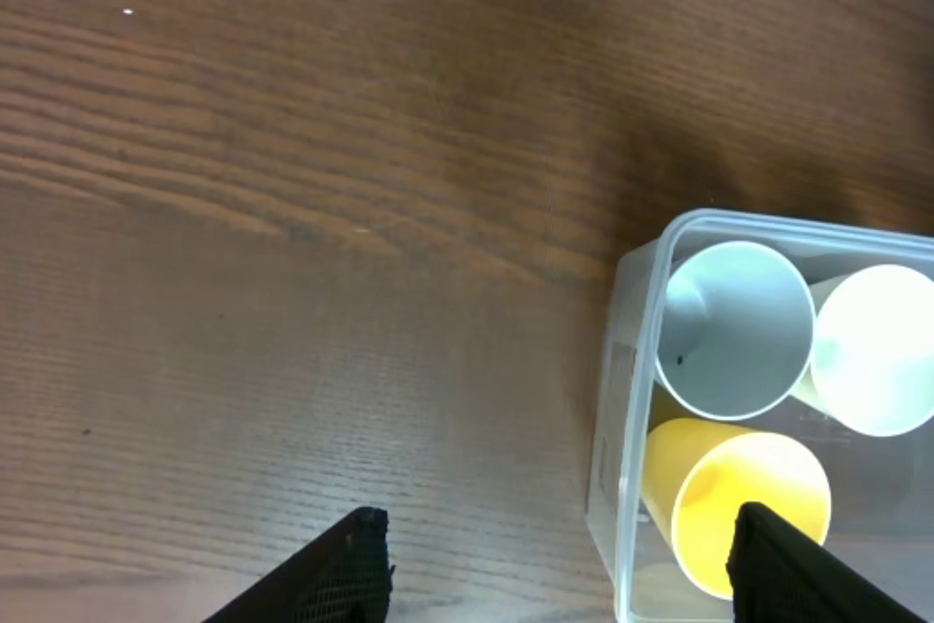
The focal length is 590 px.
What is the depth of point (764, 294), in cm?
28.0
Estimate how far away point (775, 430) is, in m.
0.36
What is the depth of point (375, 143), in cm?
30.7
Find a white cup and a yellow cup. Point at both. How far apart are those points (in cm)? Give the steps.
White cup: at (878, 381), depth ~ 27.7 cm
Yellow cup: at (773, 469), depth ~ 27.7 cm
Offset in the image plane ~ 6.5 cm
Depth offset = 27.7 - 27.7 = 0.0 cm
Distance = sqrt(offset in the image plane**2 + depth offset**2) = sqrt(6.5**2 + 0.0**2) = 6.5 cm
